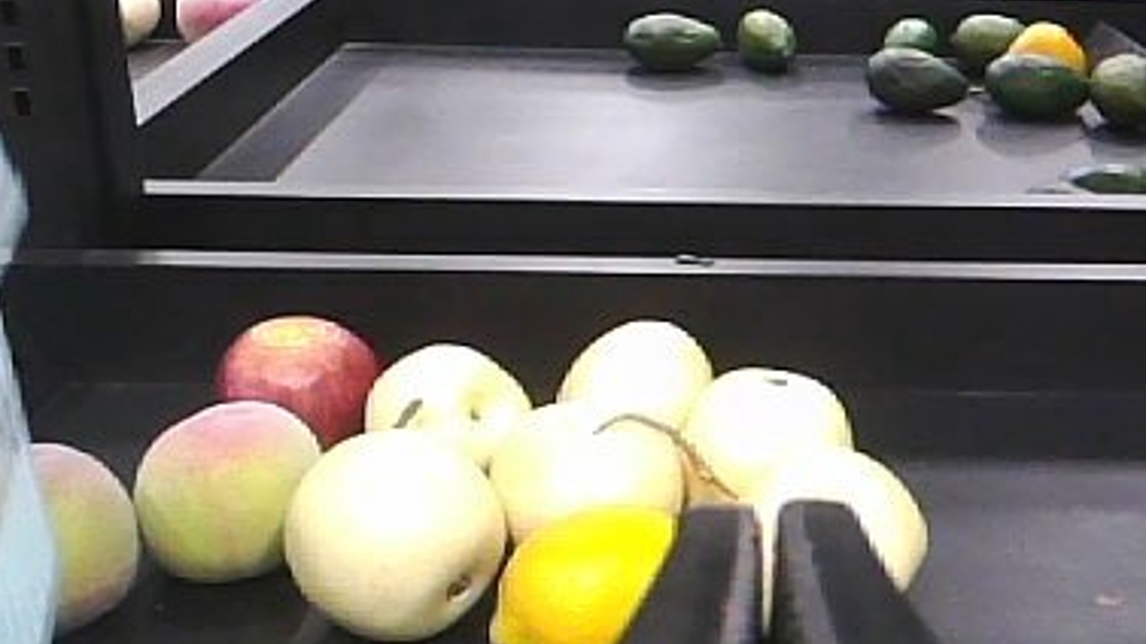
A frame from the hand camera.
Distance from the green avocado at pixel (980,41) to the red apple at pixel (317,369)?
0.921 metres or so.

